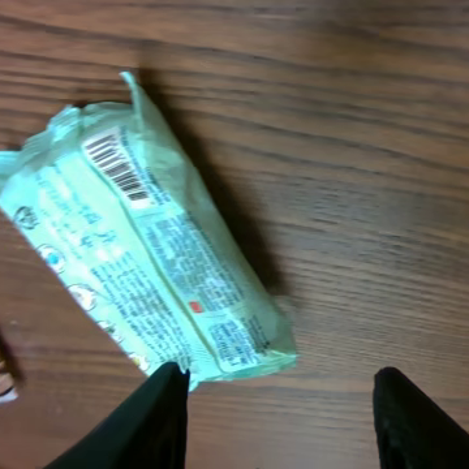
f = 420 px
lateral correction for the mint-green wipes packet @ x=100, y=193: left 6 centimetres
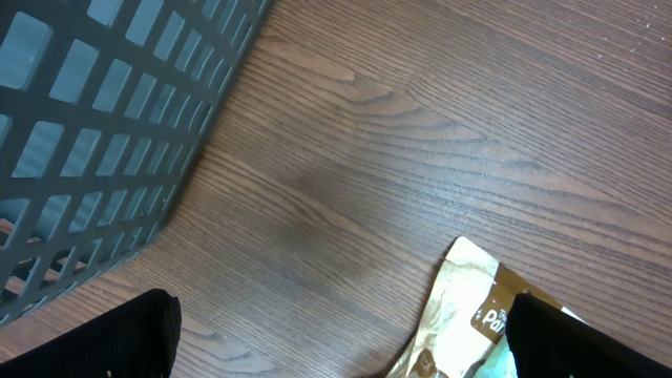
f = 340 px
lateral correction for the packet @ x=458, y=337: right 11 centimetres
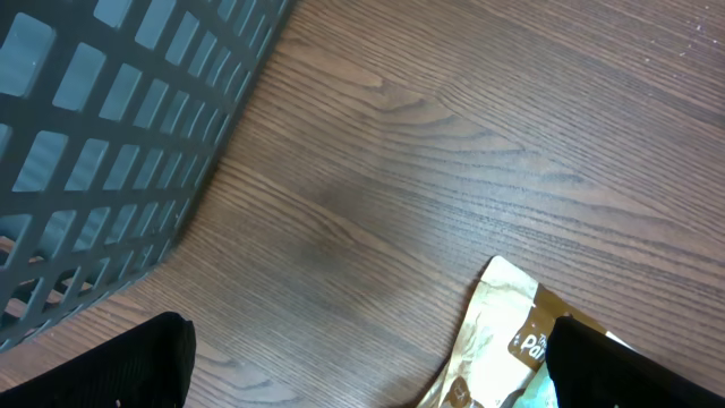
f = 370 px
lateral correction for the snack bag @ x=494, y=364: right 11 centimetres
